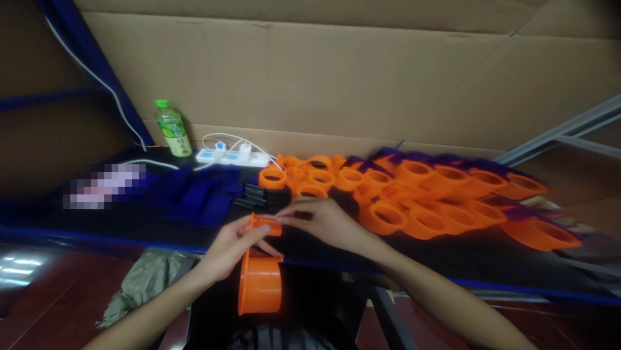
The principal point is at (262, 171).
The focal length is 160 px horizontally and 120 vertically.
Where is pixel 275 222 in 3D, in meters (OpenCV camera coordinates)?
(0.021, 0.111, 0.256)

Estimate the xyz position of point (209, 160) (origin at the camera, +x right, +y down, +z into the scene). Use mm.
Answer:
(-162, -46, 472)

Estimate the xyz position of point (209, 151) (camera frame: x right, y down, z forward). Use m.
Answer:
(-0.174, -0.084, 0.496)

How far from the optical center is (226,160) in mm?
481

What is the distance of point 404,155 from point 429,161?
0.061 metres

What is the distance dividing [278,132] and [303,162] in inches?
7.09

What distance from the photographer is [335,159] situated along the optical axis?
0.488m

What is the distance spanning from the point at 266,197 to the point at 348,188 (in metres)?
0.249

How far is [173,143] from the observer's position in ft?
1.514

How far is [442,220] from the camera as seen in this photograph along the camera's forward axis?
1.089ft

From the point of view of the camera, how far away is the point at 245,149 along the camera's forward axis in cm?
45.1

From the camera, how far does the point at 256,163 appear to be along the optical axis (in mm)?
491

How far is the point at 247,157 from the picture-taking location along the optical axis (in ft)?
1.512

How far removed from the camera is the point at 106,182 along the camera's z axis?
39.7 cm

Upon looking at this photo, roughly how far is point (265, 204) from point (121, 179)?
0.392 metres

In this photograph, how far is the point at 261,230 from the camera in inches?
9.01
